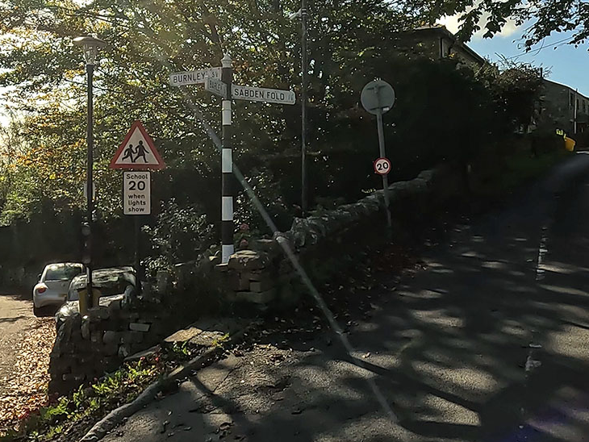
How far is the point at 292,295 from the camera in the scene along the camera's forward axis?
27.7ft

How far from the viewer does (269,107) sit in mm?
16690

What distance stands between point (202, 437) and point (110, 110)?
14.0 meters

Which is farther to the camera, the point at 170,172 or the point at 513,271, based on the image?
the point at 170,172

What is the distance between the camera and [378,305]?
8487 mm

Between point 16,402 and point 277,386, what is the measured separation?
5.38 metres

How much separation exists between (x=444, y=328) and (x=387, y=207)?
213 inches

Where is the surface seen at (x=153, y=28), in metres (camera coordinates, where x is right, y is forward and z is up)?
(-3.50, 16.65, 4.79)

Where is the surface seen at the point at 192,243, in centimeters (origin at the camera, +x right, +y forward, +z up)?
(-167, 1097, -38)

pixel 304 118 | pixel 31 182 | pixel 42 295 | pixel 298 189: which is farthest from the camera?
pixel 31 182

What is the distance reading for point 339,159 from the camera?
16314 millimetres

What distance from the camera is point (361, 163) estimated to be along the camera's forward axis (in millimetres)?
16333

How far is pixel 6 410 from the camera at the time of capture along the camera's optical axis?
9142mm

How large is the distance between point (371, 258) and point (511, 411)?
6.10 m

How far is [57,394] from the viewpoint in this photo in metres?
8.98

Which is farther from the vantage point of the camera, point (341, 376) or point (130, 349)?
point (130, 349)

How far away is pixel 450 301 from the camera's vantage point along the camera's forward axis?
8.40 meters

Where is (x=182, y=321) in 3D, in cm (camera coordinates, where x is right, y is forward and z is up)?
(-140, 840, -126)

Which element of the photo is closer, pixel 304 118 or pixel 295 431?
pixel 295 431

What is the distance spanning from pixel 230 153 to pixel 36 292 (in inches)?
448

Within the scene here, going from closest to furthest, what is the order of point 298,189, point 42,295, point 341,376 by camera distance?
point 341,376
point 298,189
point 42,295

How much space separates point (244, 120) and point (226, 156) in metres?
7.32

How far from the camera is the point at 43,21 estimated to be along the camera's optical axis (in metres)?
17.0
